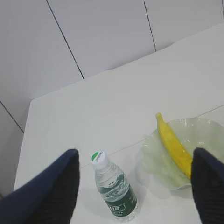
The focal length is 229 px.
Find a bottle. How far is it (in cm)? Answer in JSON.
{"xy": [114, 191], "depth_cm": 42.9}
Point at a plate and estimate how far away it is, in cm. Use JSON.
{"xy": [219, 140], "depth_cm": 54.5}
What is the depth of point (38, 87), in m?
1.108
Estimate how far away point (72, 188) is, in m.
0.107
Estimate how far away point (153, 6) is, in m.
1.059
